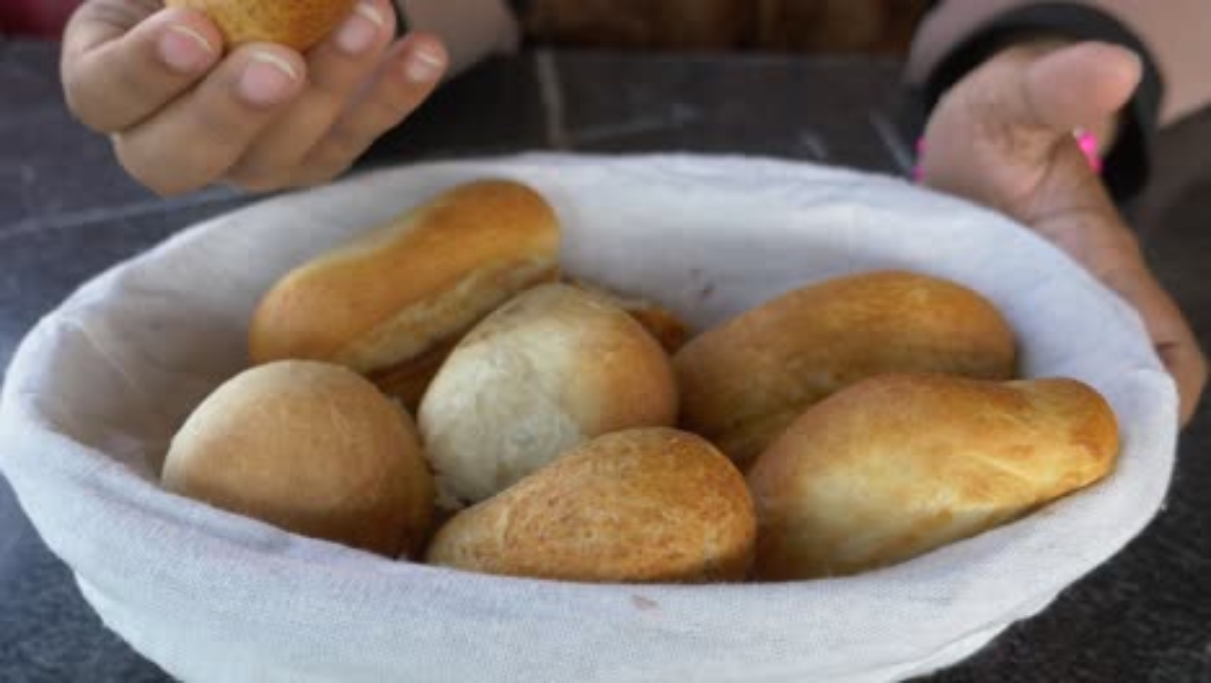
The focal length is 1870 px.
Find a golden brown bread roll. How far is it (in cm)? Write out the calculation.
Position in the image: (919, 469)
Edges: (759, 513), (1113, 415)
Size in pixels = √((1113 - 759)² + (513 - 415)²) = 367 px
Real size ≈ 9.5 cm
Distance from the camera = focal length × real size / size in pixels = 1870 × 9.5 / 367 = 48.4 cm
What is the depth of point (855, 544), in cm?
48.0
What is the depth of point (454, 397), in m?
0.528
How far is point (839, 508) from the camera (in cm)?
48.3
